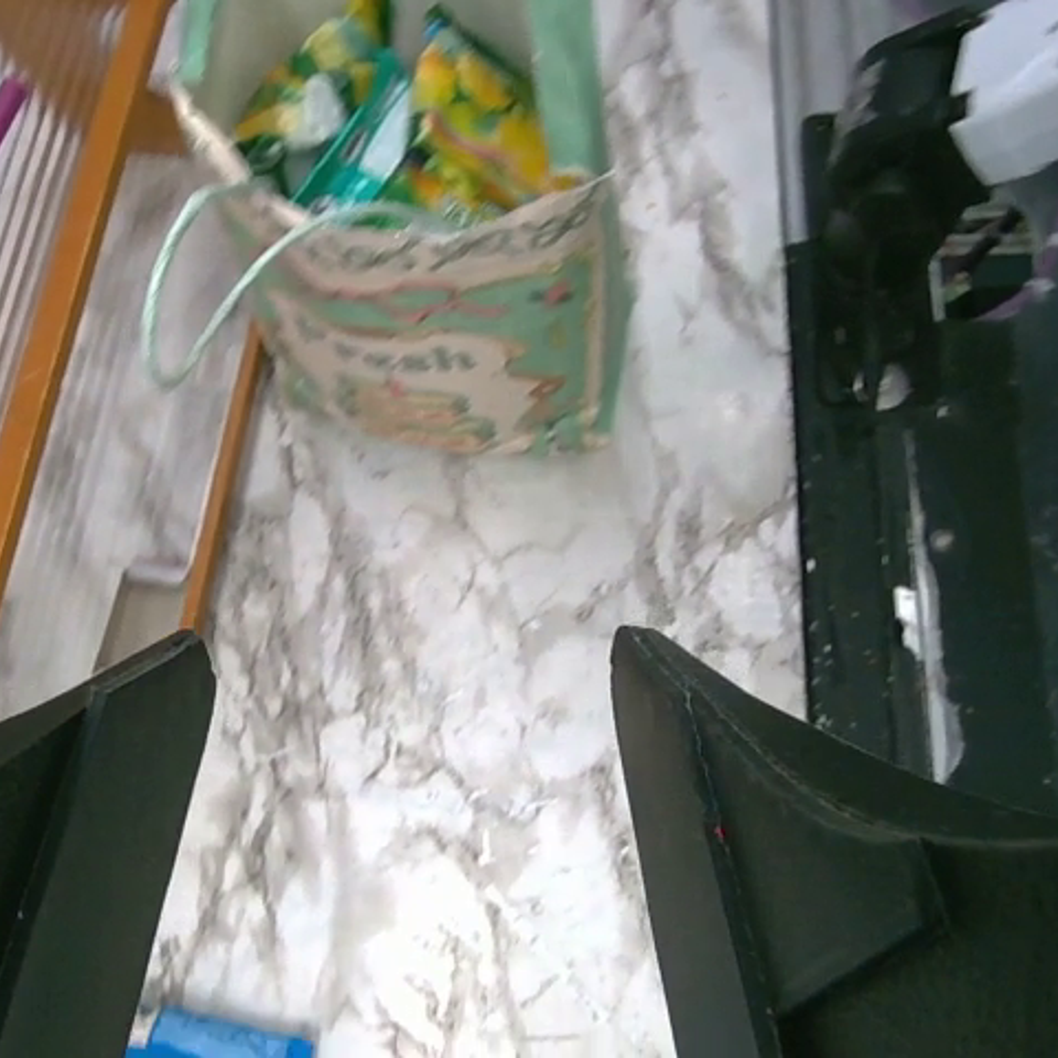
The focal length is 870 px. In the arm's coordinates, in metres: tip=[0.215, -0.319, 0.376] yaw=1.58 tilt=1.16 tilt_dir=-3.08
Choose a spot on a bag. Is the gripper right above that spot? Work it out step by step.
Bag: pixel (446, 336)
Spot straight below the gripper: (509, 745)
Error right in the image ≈ -0.012 m
Error up in the image ≈ 0.151 m
Image right, in the arm's axes = (cos(yaw), sin(yaw)) = (cos(1.58), sin(1.58)) = (-0.009, 1.000)
Image up, in the arm's axes = (-sin(yaw), cos(yaw)) = (-1.000, -0.009)
Move = error right · image right + error up · image up = -0.012 · (-0.009, 1.000) + 0.151 · (-1.000, -0.009) = (-0.151, -0.013) m
Goal = tip + move = (0.215, -0.319) + (-0.151, -0.013) = (0.064, -0.332) m
Distance to move = √((-0.151)² + (-0.013)²) = 0.152 m
Lined up (within 0.02 m)? 0.152 ≥ 0.02, so no
